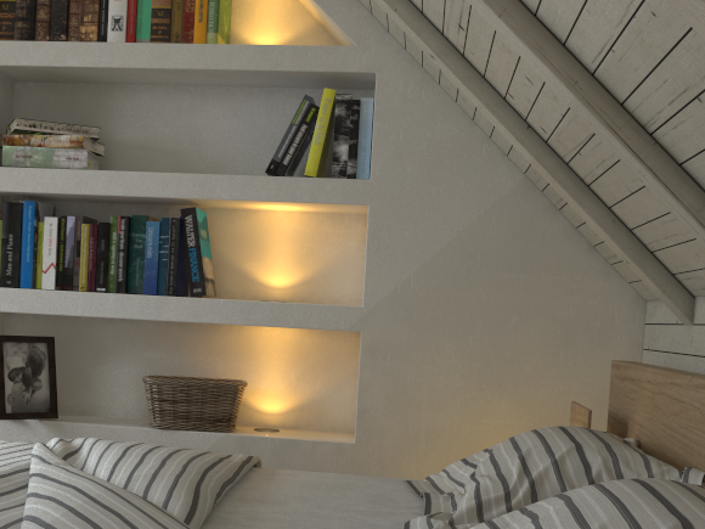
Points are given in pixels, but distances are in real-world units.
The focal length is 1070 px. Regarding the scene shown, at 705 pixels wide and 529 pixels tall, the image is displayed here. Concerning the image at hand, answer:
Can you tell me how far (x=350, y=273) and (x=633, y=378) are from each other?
95 centimetres

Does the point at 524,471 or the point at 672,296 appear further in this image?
the point at 672,296

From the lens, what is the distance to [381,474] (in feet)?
8.91

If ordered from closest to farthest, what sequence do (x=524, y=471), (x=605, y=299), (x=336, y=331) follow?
(x=524, y=471), (x=605, y=299), (x=336, y=331)

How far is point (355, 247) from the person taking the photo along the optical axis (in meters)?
2.95

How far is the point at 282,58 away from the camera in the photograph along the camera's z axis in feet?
9.15

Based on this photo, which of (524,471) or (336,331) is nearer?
(524,471)

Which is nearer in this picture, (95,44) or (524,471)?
(524,471)

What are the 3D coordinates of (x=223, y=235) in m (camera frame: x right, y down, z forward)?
(-0.36, -0.08, 2.98)

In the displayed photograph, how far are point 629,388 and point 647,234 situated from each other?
34cm

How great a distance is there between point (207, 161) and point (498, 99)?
3.32 ft

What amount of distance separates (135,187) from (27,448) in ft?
2.75

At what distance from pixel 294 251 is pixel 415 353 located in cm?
48

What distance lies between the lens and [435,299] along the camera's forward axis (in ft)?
8.95

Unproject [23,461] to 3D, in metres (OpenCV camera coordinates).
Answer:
(-0.61, 0.36, 1.91)

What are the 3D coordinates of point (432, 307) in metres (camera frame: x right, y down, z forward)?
(0.20, 0.11, 2.73)

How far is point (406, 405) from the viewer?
2.72 metres

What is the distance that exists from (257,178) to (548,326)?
32.5 inches

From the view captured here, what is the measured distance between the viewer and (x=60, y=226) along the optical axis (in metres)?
2.84

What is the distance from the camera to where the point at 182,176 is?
9.15ft

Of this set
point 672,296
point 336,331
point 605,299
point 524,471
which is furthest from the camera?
point 336,331

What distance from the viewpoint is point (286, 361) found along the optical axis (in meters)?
2.95

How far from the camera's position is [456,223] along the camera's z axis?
2.74 m
